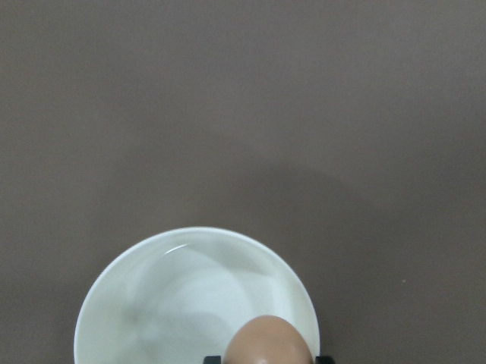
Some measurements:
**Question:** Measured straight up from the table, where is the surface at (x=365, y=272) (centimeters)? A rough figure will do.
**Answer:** 0

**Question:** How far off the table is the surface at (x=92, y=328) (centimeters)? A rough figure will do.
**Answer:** 4

